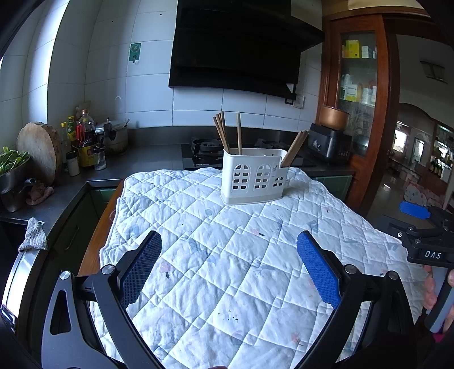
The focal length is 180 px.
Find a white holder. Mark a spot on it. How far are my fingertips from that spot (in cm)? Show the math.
Where the fingertips would meet: pixel (228, 229), depth ≈ 13.1 cm
White holder: pixel (254, 177), depth ≈ 46.3 cm
Forward = object depth − fingertip depth = 46.3 − 13.1 = 33.2 cm
Right of the fingertips ≈ 6.9 cm
Down from the fingertips ≈ -5.1 cm
Straight-line distance = √(forward² + right² + down²) = √(33.2² + 6.9² + (-5.1)²) = 34.3 cm
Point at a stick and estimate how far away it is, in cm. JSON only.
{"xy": [300, 138], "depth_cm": 39.7}
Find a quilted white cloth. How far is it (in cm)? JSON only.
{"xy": [238, 300], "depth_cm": 23.2}
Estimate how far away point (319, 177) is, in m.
0.915
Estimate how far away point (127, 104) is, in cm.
91.7
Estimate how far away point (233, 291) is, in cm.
24.9
